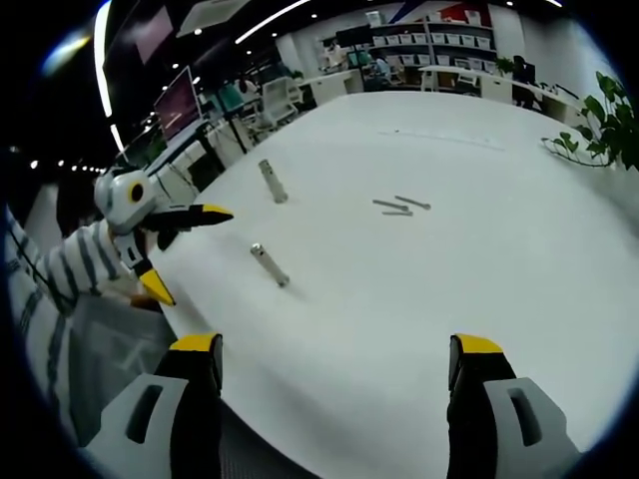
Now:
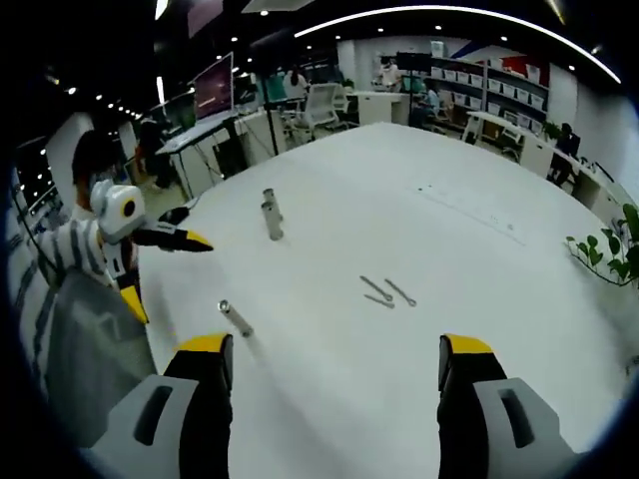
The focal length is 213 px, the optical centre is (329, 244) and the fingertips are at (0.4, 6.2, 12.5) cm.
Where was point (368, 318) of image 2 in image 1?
[393, 229]
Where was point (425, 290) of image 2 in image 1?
[433, 196]
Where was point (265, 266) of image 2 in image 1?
[280, 223]
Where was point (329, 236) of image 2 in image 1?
[331, 182]
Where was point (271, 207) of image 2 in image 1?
[271, 171]
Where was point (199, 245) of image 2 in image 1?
[217, 216]
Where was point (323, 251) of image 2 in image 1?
[330, 194]
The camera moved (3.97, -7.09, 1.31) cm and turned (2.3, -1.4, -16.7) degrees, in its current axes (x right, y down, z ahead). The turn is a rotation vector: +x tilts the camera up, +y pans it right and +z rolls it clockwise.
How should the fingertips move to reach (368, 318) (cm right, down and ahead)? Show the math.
In image 1: (393, 229)
Lens distortion: too large to triangulate
Depth by eye: about 23.3 cm
Right of the camera: about 4.6 cm
Down from the camera: about 8.6 cm
From the fingertips = (right, down, depth) - fingertips = (4.6, 8.6, 23.3) - (0.4, 6.2, 12.5) = (4.2, 2.4, 10.8) cm
Would the fingertips close on that exact spot? no
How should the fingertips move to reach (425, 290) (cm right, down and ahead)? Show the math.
In image 1: (433, 196)
Lens distortion: too large to triangulate
Depth by eye: about 25.1 cm
Right of the camera: about 12.5 cm
Down from the camera: about 6.0 cm
From the fingertips = (right, down, depth) - fingertips = (12.5, 6.0, 25.1) - (0.4, 6.2, 12.5) = (12.1, -0.2, 12.6) cm
Would the fingertips close on that exact spot? no
